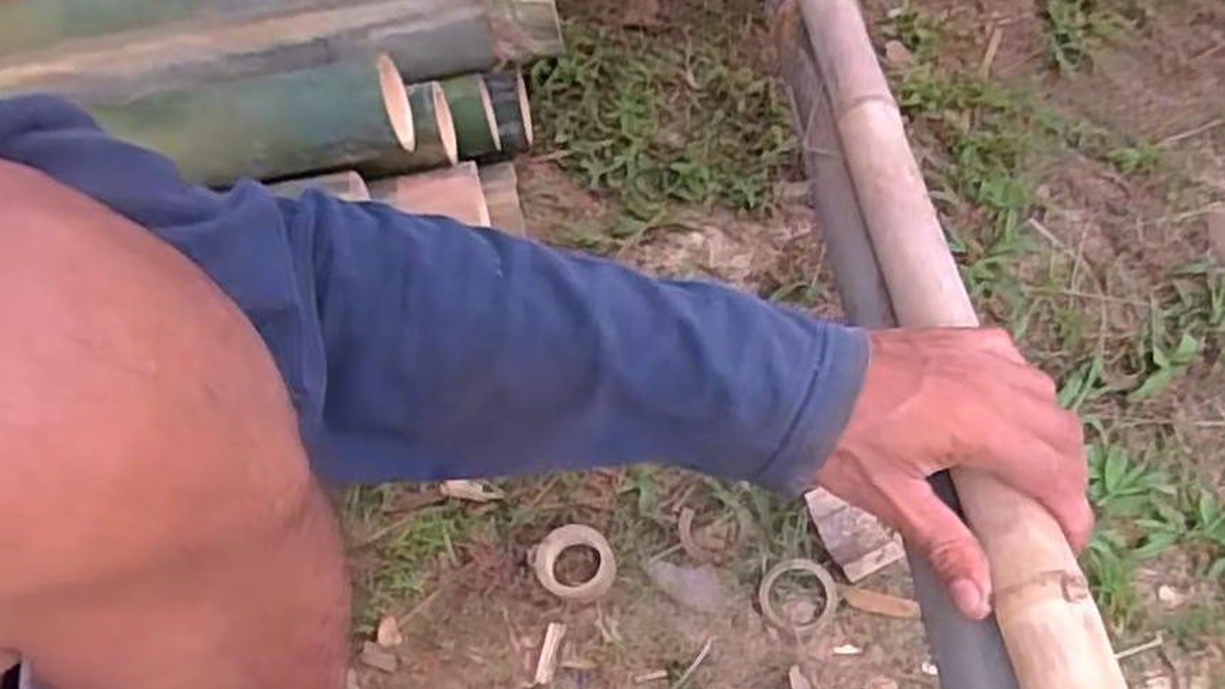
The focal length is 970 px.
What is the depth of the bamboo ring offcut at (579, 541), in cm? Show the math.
Edges: (530, 565), (616, 565)
True size ≈ 6.2 cm
Size in pixels = 616 - 530 = 86 px
Distance from the camera = focal length * true size / size in pixels = 970 * 6.2 / 86 = 69.9 cm
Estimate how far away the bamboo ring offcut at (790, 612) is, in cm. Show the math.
Edges: (757, 598), (839, 598)
True size ≈ 5.7 cm
Size in pixels = 839 - 757 = 82 px
Distance from the camera = focal length * true size / size in pixels = 970 * 5.7 / 82 = 67.4 cm
